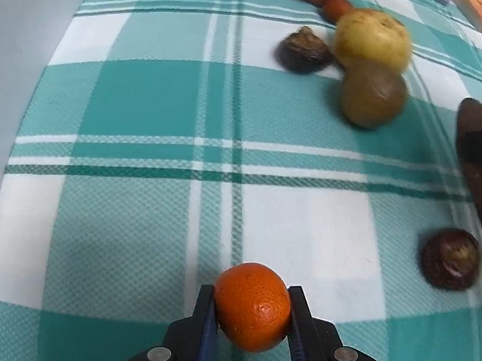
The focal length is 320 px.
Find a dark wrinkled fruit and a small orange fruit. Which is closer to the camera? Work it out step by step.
Dark wrinkled fruit: pixel (450, 255), depth ≈ 15.0 cm
Small orange fruit: pixel (251, 299), depth ≈ 9.6 cm
Depths: 9.6 < 15.0
Closer: small orange fruit
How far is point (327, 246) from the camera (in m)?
0.164
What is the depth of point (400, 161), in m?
0.197
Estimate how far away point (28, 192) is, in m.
0.149
